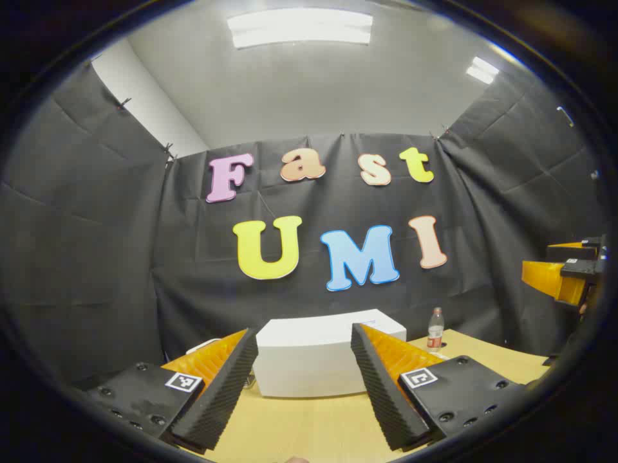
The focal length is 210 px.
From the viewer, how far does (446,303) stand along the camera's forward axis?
837 mm

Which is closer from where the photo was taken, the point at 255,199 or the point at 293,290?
the point at 293,290

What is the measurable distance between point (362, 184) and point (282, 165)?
1.600 ft

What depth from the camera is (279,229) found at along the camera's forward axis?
3.332 feet

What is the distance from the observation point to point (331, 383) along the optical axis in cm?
42.9

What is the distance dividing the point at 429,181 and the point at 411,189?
17.2cm

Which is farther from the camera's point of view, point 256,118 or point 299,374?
point 256,118

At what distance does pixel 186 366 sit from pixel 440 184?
56.65 inches

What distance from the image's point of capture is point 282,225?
3.347ft

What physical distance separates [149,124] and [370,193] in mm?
2153

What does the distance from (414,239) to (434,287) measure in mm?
303

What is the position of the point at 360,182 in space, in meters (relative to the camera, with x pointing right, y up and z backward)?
(0.289, 0.314, -1.101)

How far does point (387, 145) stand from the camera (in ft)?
3.966

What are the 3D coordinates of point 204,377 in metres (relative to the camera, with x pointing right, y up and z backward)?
(-0.049, -0.080, -0.065)

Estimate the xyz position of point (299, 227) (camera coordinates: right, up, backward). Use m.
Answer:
(-0.049, 0.024, -1.019)

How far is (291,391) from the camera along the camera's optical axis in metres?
0.422

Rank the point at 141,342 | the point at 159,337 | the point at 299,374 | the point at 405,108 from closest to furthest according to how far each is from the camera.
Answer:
the point at 299,374, the point at 141,342, the point at 159,337, the point at 405,108

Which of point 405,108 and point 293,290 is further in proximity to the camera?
point 405,108

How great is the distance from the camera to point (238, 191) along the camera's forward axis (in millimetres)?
1112

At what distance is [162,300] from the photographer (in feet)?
2.760

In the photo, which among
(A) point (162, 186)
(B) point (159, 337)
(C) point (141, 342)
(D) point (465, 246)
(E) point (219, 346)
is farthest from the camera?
(A) point (162, 186)

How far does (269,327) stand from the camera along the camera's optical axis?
62.3 centimetres

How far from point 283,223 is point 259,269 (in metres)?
0.287
